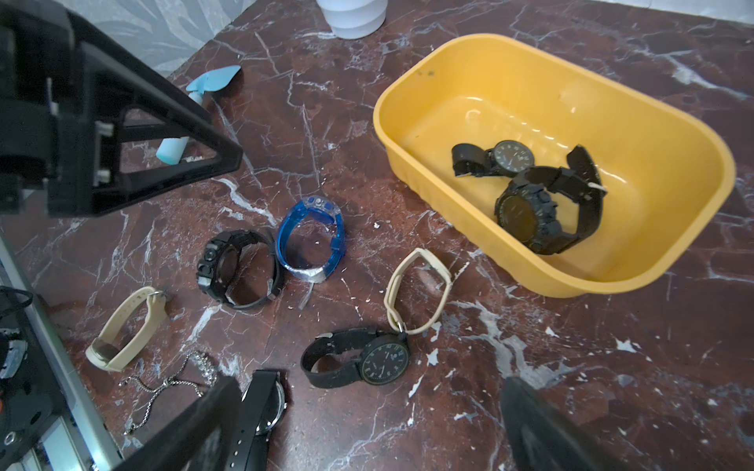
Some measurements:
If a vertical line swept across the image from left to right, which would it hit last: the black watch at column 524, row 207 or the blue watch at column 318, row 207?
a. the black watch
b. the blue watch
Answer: a
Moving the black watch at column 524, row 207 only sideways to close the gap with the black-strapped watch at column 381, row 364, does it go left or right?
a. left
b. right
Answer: a
